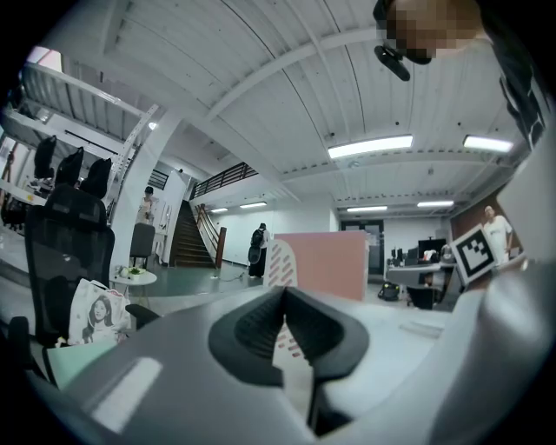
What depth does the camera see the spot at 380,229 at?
Approximately 14.6 ft.
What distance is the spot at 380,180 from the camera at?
Approximately 9.1 ft.
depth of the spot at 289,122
Approximately 5.6 ft.
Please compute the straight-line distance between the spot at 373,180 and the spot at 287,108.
Approximately 8.7 ft.
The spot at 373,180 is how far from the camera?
Approximately 9.2 ft.
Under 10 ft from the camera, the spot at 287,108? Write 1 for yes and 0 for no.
1
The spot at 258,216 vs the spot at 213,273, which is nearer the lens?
The spot at 213,273.
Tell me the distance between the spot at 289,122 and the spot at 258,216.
Approximately 11.2 ft.
